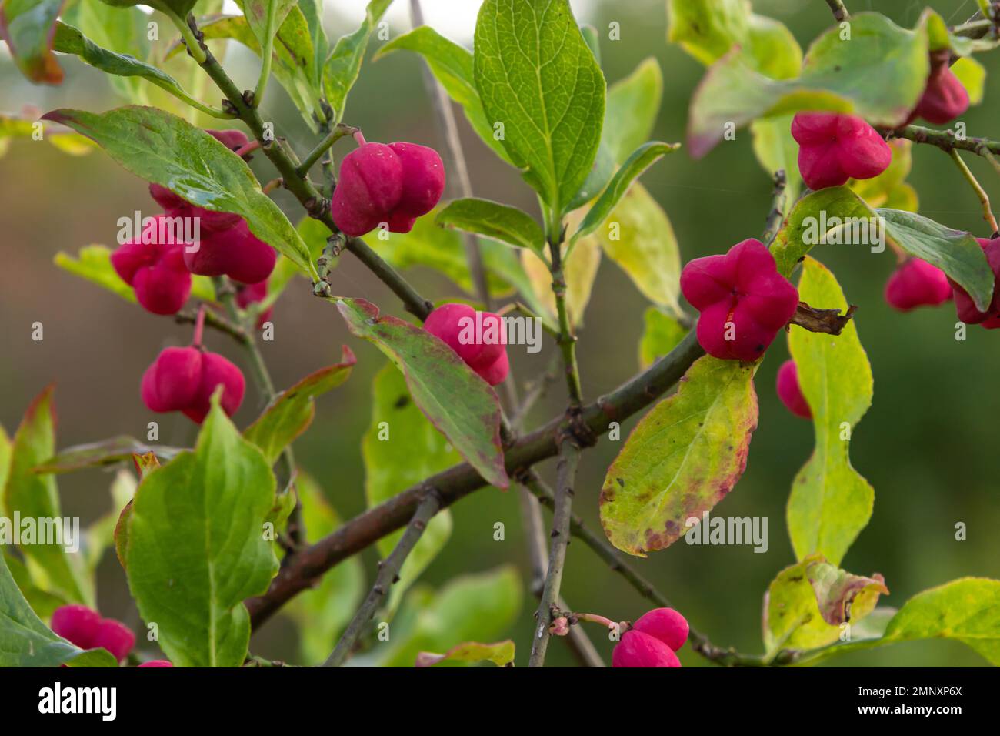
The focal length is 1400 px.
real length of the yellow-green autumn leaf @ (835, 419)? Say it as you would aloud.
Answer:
Four centimetres
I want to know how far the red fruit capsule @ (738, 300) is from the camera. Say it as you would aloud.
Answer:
Fourteen centimetres
